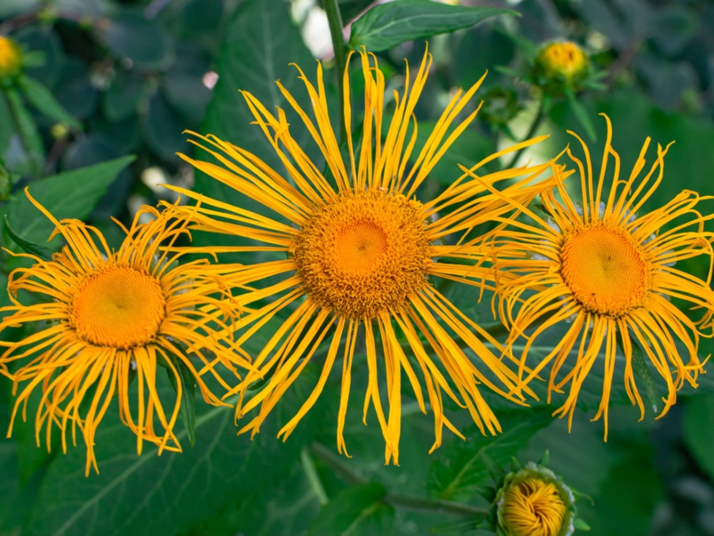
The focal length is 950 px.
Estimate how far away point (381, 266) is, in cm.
22.8
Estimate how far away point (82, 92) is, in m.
0.362
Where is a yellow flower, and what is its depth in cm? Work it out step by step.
Pixel: (363, 258)
Opposite edges: (300, 72), (432, 450)
Apparent size = sqrt((432 - 300)^2 + (450 - 72)^2) = 400 px
Physical size ≈ 9.7 cm
Distance = focal length * physical size / apparent size = 950 * 9.7 / 400 = 23.0 cm
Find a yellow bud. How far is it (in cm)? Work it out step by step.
Pixel: (562, 60)
Opposite edges: (537, 56), (587, 64)
Apparent size = sqrt((587 - 537)^2 + (64 - 56)^2) = 51 px
Physical size ≈ 1.5 cm
Distance = focal length * physical size / apparent size = 950 * 1.5 / 51 = 27.9 cm
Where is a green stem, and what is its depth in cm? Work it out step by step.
Pixel: (391, 496)
Opposite edges: (312, 452), (486, 514)
Apparent size = sqrt((486 - 312)^2 + (514 - 452)^2) = 185 px
Physical size ≈ 5.2 cm
Distance = focal length * physical size / apparent size = 950 * 5.2 / 185 = 26.7 cm
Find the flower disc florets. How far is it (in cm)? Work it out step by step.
Pixel: (363, 253)
Opposite edges: (304, 282), (423, 224)
Apparent size = sqrt((423 - 304)^2 + (282 - 224)^2) = 132 px
Physical size ≈ 3.2 cm
Distance = focal length * physical size / apparent size = 950 * 3.2 / 132 = 23.0 cm
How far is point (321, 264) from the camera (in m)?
0.230
